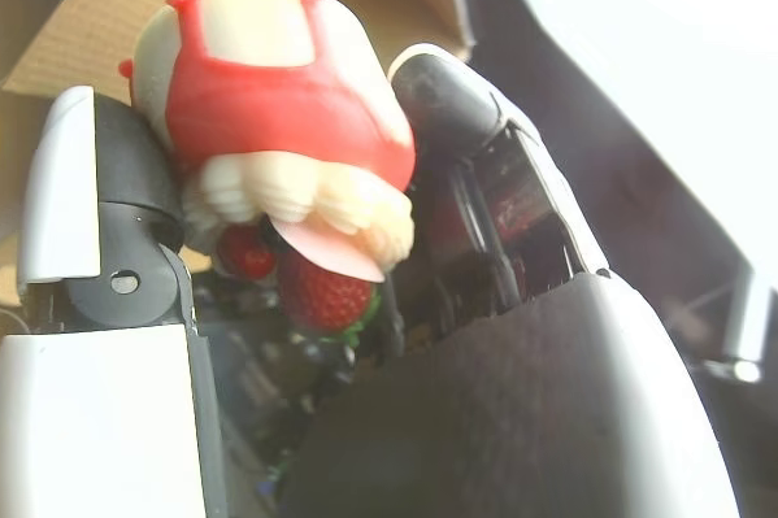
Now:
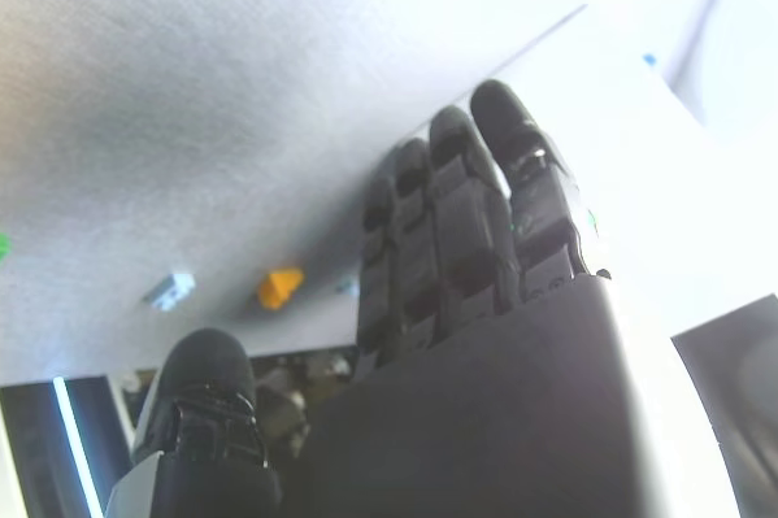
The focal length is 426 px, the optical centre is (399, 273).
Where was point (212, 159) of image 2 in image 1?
out of view
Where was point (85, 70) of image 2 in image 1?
out of view
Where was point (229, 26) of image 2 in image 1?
out of view
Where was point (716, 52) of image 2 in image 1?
out of view
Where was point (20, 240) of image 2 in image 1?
out of view
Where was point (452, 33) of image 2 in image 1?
out of view
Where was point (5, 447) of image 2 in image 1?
out of view
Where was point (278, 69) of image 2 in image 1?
out of view
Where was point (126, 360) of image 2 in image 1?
out of view
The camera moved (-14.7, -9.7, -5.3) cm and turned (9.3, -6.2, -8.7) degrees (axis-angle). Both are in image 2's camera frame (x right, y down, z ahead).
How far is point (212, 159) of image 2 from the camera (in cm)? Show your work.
In image 1: out of view, so can't triangulate
Depth: about 21.8 cm
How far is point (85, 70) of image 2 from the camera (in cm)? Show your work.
In image 1: out of view, so can't triangulate
Depth: about 14.8 cm
